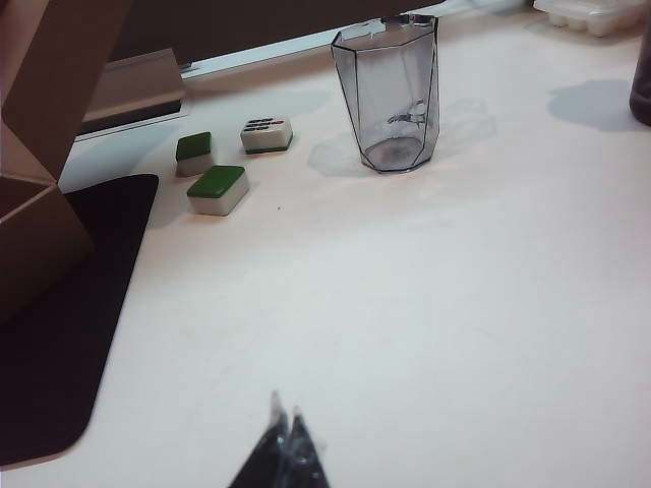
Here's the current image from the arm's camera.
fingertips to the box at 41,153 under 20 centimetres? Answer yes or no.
no
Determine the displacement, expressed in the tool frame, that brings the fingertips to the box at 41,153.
19.4 centimetres to the left, then 3.2 centimetres down, then 23.6 centimetres forward
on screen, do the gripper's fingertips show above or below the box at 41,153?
below
